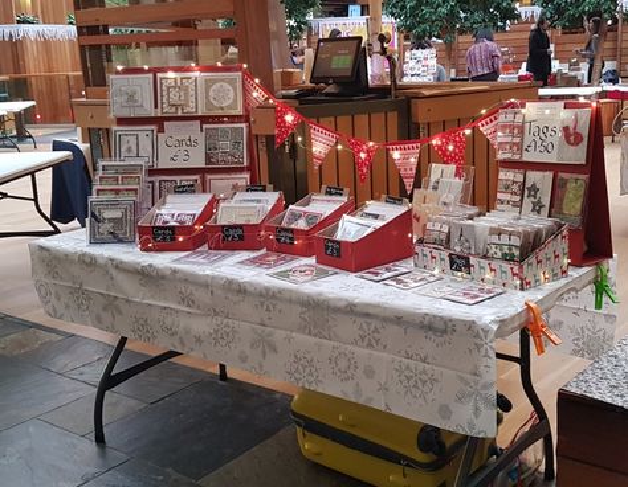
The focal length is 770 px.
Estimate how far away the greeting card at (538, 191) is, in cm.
201.8
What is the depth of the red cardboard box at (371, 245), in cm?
205.5
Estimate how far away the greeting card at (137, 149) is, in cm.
268.6
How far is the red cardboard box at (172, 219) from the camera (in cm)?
234.0
